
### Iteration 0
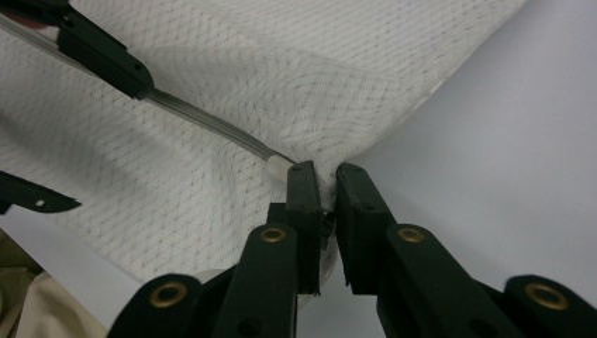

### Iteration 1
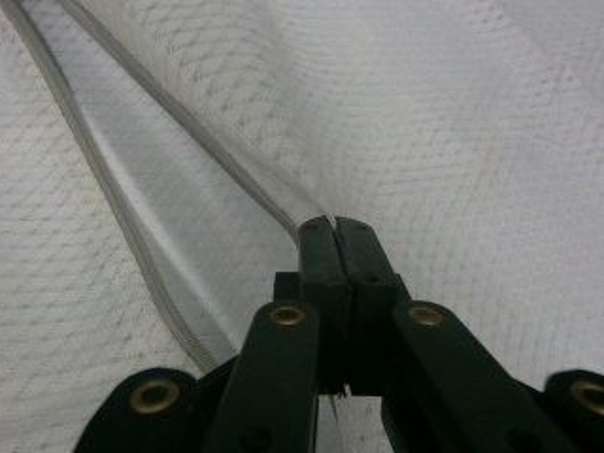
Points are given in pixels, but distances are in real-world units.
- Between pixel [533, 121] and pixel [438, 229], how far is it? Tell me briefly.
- 8.4 centimetres
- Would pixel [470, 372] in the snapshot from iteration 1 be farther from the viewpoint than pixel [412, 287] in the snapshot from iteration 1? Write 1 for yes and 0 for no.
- 0
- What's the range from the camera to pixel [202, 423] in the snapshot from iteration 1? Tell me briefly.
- Maybe 6.0 centimetres.
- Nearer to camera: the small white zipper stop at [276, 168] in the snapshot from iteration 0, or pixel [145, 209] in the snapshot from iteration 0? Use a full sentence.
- The nearer one is the small white zipper stop at [276, 168] in the snapshot from iteration 0.
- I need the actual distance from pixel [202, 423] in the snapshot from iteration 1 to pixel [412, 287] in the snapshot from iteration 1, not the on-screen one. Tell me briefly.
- approx 12.8 centimetres
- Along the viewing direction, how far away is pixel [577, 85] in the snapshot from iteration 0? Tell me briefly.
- Around 17.7 centimetres.
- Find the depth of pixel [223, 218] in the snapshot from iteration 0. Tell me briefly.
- Roughly 15.4 centimetres.
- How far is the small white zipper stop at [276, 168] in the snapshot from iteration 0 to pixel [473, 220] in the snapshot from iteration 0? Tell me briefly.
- About 10.6 centimetres.
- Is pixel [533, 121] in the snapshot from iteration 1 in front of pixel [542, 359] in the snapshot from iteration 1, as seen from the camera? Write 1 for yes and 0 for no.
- 0
